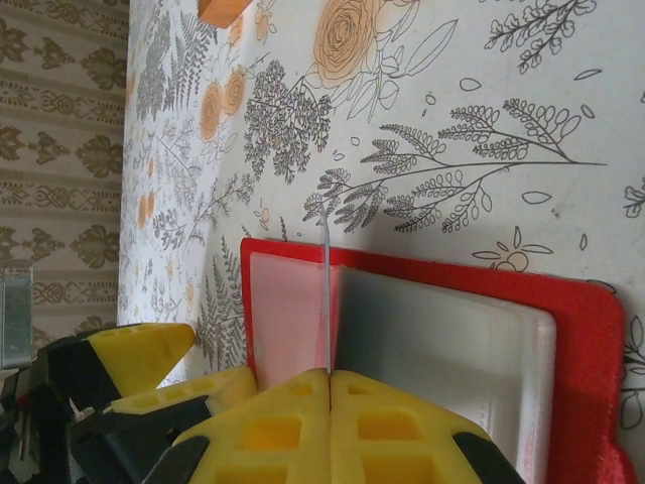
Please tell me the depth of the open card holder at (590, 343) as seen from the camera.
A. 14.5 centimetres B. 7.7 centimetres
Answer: B.
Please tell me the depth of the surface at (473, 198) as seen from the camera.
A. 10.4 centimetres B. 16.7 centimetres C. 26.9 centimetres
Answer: A.
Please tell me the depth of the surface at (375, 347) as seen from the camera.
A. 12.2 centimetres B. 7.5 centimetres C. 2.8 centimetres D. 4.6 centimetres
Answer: A.
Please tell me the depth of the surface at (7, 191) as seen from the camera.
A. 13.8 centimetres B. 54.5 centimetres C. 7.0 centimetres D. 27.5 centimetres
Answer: B.
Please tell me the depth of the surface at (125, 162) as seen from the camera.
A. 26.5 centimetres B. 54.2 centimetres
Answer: B.
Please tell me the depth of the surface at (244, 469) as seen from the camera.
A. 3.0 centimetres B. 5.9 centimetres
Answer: B.
